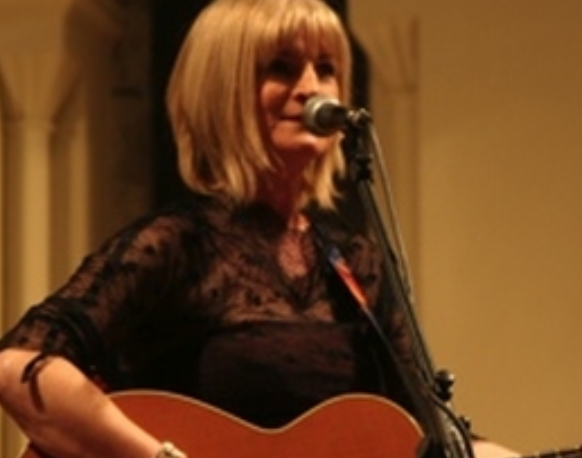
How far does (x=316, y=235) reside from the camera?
19.2 feet

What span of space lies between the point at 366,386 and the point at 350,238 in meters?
0.32

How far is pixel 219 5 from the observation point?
5.76 metres

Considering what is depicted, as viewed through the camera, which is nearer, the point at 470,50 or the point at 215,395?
the point at 215,395

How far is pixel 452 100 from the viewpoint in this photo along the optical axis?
1101 cm

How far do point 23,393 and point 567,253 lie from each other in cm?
529

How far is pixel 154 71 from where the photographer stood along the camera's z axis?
40.8ft

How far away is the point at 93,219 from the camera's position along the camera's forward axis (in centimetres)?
1198

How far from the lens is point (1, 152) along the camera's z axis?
38.3ft

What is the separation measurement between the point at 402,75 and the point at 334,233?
523 cm

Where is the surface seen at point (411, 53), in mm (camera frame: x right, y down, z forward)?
(344, -502, 11155)

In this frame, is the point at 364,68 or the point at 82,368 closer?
the point at 82,368

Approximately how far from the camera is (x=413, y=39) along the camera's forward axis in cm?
1116

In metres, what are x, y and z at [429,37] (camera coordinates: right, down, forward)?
(0.39, -0.54, 11.10)

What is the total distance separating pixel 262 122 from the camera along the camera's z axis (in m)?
5.73

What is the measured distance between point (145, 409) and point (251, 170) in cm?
40

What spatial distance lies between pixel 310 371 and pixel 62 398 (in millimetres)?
384

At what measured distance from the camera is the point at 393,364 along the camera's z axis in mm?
5696

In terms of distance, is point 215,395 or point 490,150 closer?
point 215,395

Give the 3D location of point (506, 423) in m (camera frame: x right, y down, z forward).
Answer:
(0.59, 0.53, 10.67)

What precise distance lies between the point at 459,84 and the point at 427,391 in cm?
589
